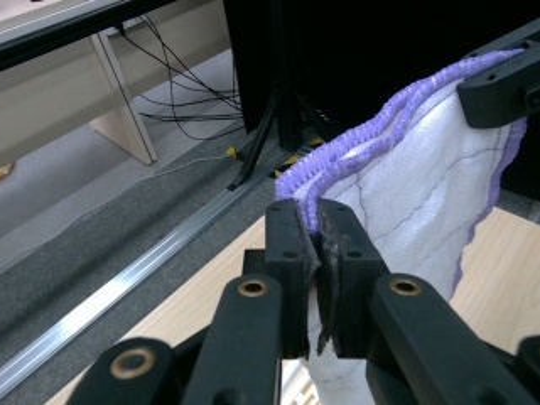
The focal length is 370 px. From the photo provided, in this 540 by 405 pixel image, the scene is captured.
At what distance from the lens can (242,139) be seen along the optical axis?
1768 mm

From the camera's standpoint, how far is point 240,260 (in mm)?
501

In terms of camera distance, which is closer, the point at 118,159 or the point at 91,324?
the point at 91,324

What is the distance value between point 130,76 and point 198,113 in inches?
20.99

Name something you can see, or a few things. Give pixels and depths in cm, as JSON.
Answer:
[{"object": "metal rail", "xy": [113, 287], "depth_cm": 123.3}, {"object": "cloth", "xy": [409, 194], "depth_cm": 13.8}]

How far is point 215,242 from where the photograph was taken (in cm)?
134.7

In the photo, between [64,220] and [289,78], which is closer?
[289,78]

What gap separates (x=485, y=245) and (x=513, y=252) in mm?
34

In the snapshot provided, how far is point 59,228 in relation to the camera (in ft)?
4.838

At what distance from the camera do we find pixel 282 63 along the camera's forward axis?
1324 millimetres

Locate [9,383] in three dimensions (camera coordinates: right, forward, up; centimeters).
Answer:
(-73.5, 103.8, -51.2)

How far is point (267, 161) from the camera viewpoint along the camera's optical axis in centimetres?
162.2

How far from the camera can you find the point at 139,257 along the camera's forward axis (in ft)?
4.373

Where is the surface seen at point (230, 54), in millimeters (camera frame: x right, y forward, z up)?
(-248, 2300, 927)

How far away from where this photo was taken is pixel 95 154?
5.958 feet

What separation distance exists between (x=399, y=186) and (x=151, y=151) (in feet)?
5.428

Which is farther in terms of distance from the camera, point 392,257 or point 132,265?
point 132,265

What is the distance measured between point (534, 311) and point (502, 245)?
0.093 metres
